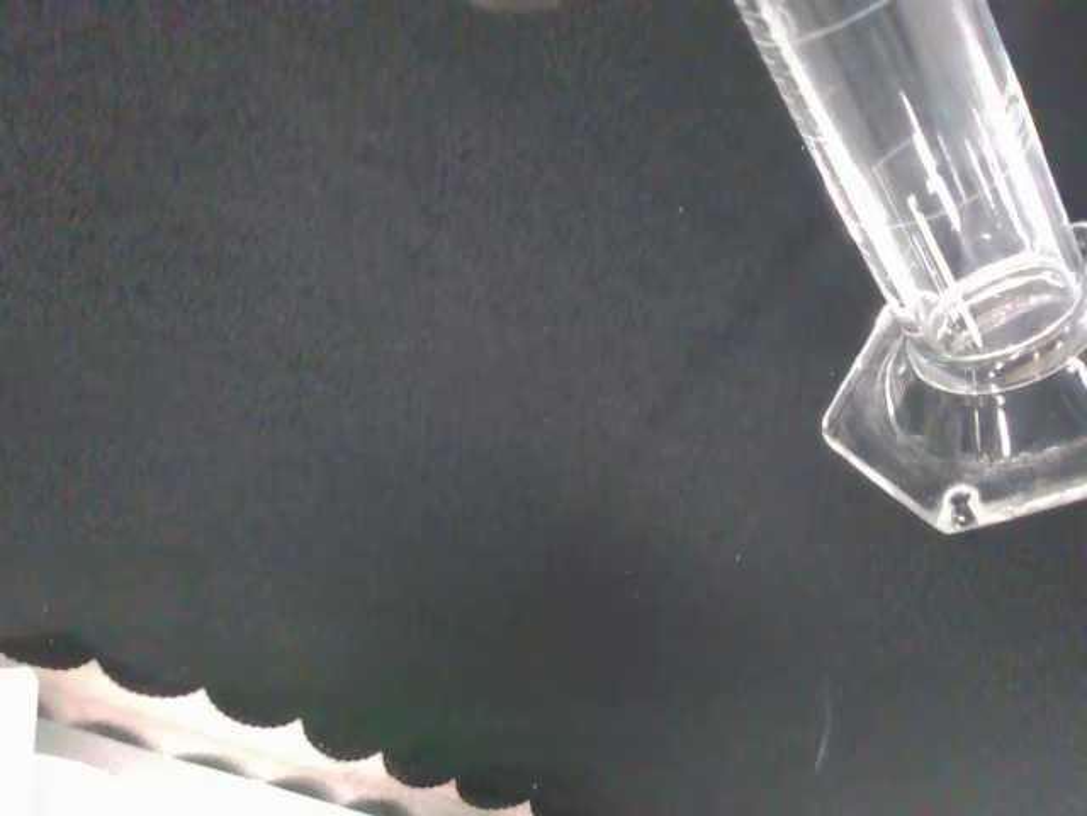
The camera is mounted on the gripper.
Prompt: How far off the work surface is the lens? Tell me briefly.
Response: It's 27.9 centimeters up.

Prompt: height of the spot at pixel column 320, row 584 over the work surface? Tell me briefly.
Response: It's 0.0 centimeters up.

